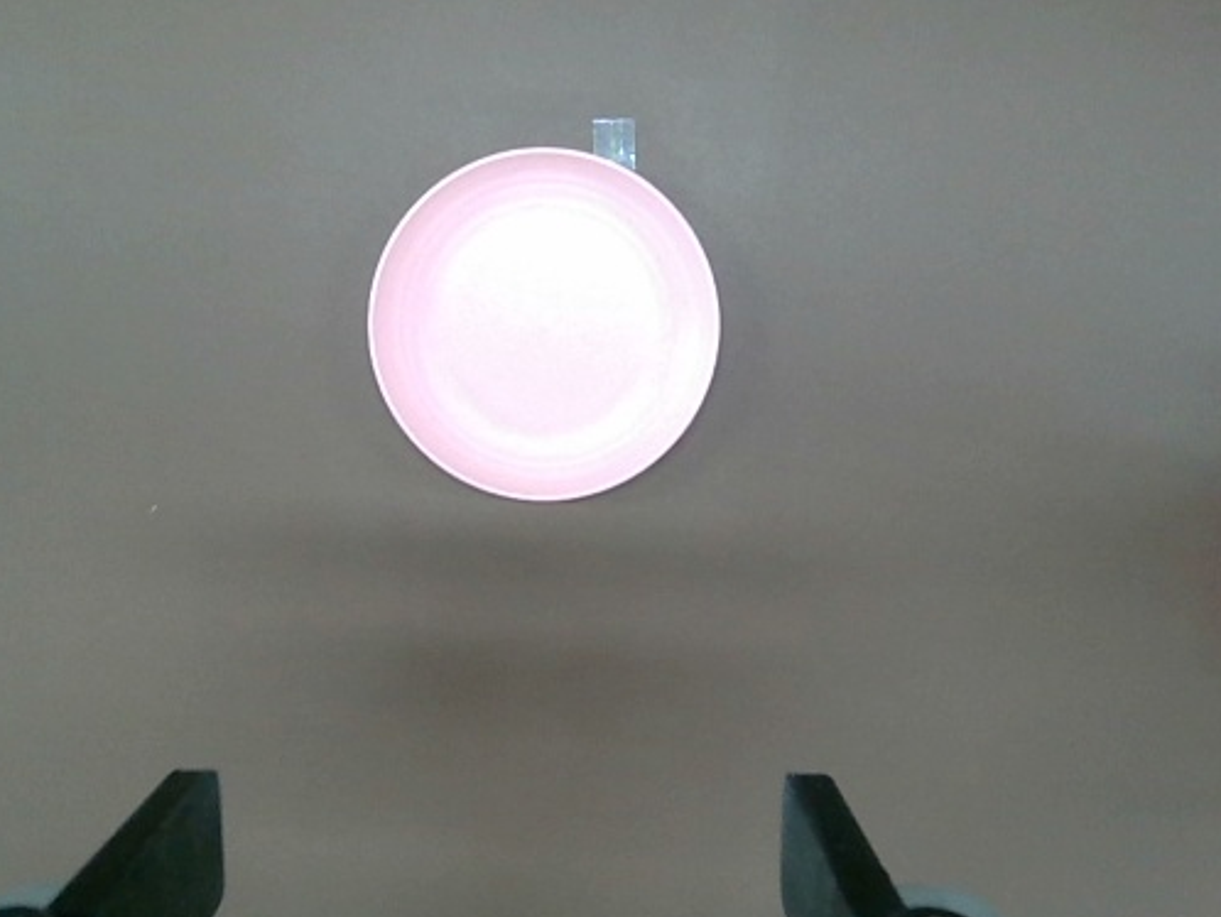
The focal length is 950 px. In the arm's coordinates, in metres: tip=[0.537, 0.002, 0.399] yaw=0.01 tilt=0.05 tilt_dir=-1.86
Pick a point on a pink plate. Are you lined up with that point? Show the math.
Pink plate: at (543, 290)
Going straight down, the gripper lands at: (557, 446)
Error right in the picture ~ -0.006 m
Error up in the picture ~ 0.090 m
Picture right, in the arm's axes = (cos(yaw), sin(yaw)) = (cos(0.01), sin(0.01)) = (1.000, 0.010)
Picture up, in the arm's axes = (-sin(yaw), cos(yaw)) = (-0.010, 1.000)
Move = error right * picture right + error up * picture up = -0.006 * (1.000, 0.010) + 0.090 * (-0.010, 1.000) = (-0.007, 0.090) m
New position = tip + move = (0.537, 0.002) + (-0.007, 0.090) = (0.530, 0.092) m
Distance to move = sqrt((-0.007)**2 + 0.090**2) = 0.090 m
Lined up (within 0.02 m)? 0.090 >= 0.02, so no
